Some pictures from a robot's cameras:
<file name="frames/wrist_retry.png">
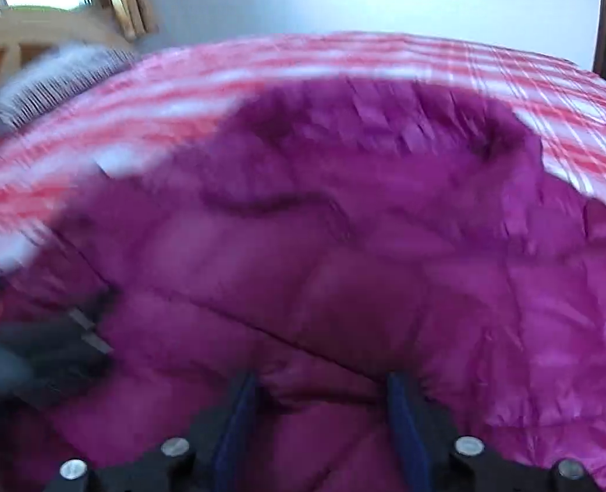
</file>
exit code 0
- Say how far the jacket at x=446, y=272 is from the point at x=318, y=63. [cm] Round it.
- The distance separating the jacket at x=446, y=272 and the point at x=318, y=63 is roughly 64 cm.
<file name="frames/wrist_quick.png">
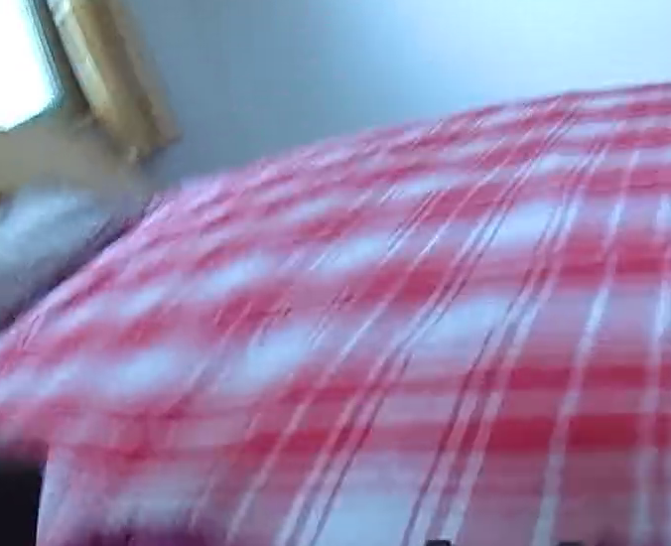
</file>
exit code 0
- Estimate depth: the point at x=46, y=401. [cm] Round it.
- In this image, the depth of the point at x=46, y=401 is roughly 62 cm.
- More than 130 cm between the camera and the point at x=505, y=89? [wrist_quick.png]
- Yep.
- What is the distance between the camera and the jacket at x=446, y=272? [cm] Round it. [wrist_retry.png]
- From the look of it, the jacket at x=446, y=272 is 15 cm from the camera.
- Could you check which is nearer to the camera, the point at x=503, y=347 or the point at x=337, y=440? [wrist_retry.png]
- Of the point at x=503, y=347 and the point at x=337, y=440, the camera is closer to the point at x=337, y=440.
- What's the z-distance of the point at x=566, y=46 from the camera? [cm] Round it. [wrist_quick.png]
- The distance between the lens and the point at x=566, y=46 is 173 cm.
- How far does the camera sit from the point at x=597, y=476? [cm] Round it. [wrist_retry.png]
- From where the picture was taken, the point at x=597, y=476 is about 8 cm away.
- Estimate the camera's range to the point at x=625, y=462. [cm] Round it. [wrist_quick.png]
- The camera sees the point at x=625, y=462 at a depth of 23 cm.
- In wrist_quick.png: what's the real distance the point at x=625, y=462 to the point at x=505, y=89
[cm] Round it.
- A straight line from the point at x=625, y=462 to the point at x=505, y=89 would be 181 cm long.
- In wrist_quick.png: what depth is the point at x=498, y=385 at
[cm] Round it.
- From where the picture was taken, the point at x=498, y=385 is about 32 cm away.
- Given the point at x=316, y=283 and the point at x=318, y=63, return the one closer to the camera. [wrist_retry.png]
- Depth-wise, of the point at x=316, y=283 and the point at x=318, y=63, the nearer is the point at x=316, y=283.
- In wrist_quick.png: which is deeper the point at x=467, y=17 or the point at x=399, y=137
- Between the point at x=467, y=17 and the point at x=399, y=137, the more distant from the lens is the point at x=467, y=17.
